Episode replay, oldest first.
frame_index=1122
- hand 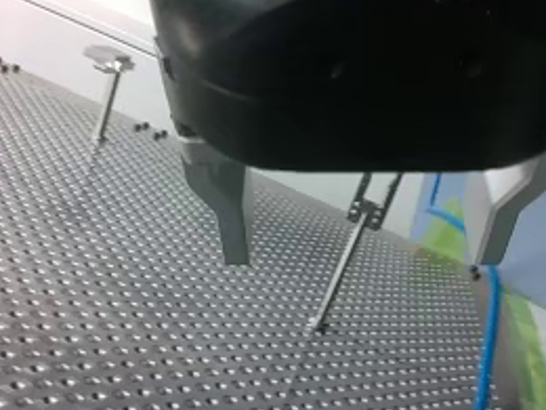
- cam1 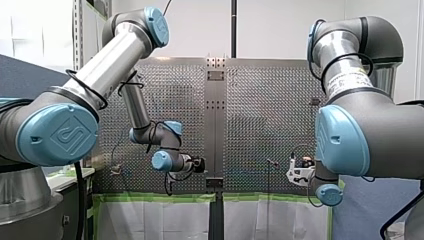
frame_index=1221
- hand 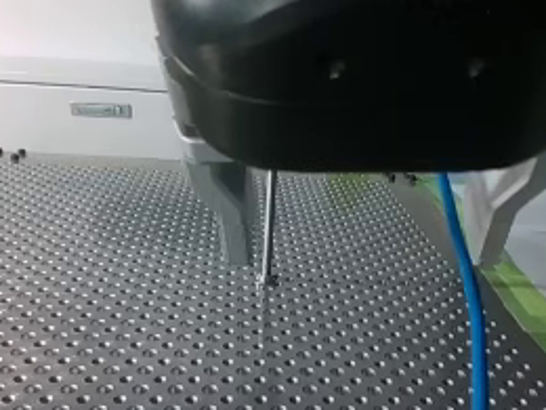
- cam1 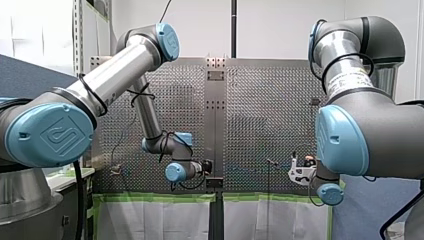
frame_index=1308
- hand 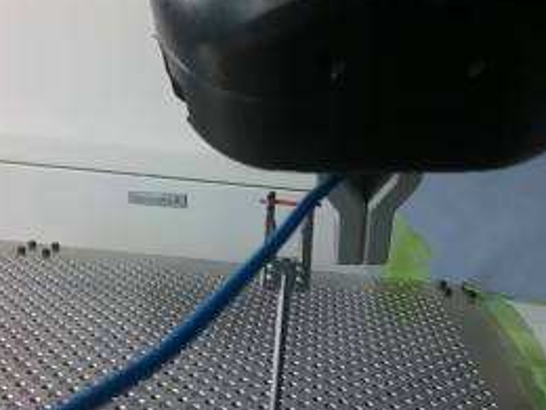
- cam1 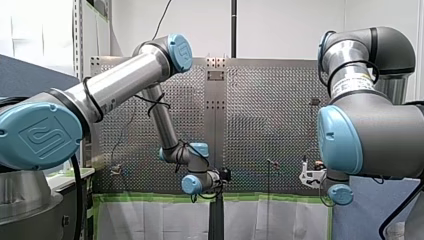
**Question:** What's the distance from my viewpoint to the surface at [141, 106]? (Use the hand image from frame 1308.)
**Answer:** 59.9 inches.

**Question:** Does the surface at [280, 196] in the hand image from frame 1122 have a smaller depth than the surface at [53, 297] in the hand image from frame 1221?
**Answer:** No.

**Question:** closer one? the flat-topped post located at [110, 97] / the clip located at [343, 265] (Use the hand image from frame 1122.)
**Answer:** The clip.

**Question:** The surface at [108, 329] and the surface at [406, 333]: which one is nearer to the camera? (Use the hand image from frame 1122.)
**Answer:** The surface at [108, 329].

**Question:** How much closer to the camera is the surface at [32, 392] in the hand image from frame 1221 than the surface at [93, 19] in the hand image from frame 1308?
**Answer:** 43.1 inches.

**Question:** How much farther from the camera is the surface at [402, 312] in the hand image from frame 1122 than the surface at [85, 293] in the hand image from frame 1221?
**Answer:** 6.9 inches.

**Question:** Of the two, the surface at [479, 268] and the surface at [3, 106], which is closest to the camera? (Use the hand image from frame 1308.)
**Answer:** The surface at [479, 268].

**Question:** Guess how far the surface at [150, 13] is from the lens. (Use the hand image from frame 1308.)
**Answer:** 57.6 inches.

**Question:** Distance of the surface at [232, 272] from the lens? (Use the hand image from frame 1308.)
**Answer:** 31.1 inches.

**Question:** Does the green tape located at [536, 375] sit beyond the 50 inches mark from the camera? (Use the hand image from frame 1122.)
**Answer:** No.

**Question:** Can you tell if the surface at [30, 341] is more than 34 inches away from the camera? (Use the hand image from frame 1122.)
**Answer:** No.

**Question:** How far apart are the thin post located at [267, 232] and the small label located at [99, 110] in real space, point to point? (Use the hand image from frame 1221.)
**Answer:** 35.9 inches.

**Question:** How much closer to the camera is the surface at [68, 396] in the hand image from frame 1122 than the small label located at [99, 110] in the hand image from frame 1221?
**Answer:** 37.7 inches.

